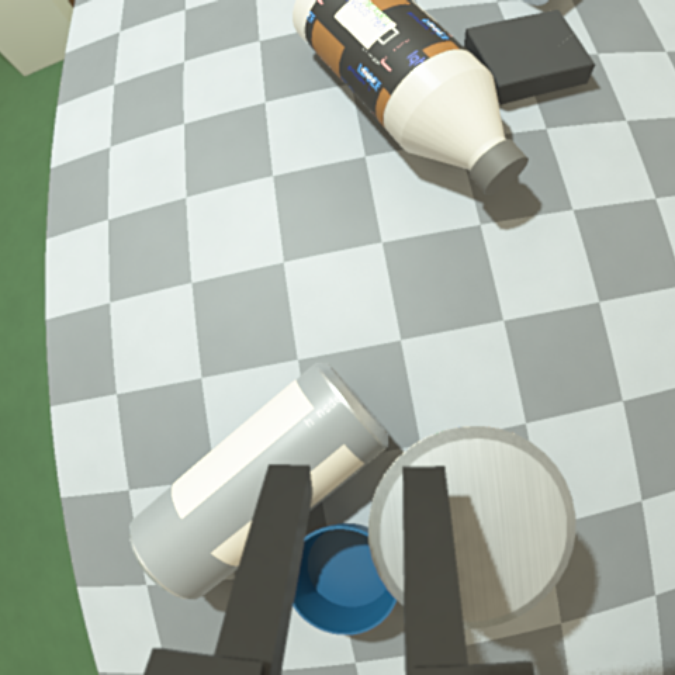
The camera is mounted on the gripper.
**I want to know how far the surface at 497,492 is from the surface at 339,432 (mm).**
93

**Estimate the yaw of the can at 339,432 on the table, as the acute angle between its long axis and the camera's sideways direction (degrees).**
39

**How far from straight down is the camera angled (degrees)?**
14

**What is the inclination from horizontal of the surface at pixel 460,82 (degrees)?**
30

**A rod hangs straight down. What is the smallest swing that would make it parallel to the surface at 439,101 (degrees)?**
52

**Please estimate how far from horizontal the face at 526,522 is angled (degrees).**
0

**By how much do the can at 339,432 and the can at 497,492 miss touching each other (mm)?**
8

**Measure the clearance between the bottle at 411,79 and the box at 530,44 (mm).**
10

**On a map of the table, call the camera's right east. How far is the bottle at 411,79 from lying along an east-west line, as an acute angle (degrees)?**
55

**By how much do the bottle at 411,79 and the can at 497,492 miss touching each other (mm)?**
122

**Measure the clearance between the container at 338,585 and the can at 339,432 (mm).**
9

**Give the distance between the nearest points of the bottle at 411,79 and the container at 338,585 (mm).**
178

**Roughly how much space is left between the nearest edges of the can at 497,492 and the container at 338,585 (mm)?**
5

